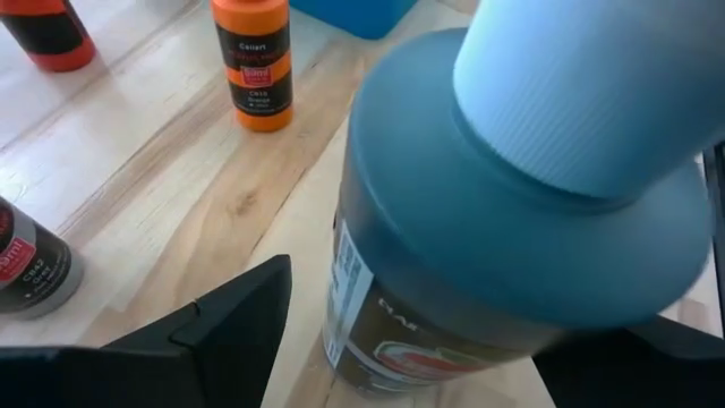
Operator: Suppose the image were accidentally flipped horizontally. Would the red label near x=16, y=256 then show up to the left or right of the orange bottle near x=253, y=20?
Robot: Right.
Operator: Horizontally in the camera view, the space between the orange bottle near x=253, y=20 and the red label near x=16, y=256 lies on which side of the orange bottle near x=253, y=20, right or left?
Robot: Left.
Operator: Scanning the photo from its left edge to its right, does the centre come before or after the white-capped blue bottle near x=525, y=219?
Robot: Before.
Operator: Pulled directly away from the camera, would the orange bottle near x=253, y=20 lead the way ahead of the white-capped blue bottle near x=525, y=219?
Robot: Yes.
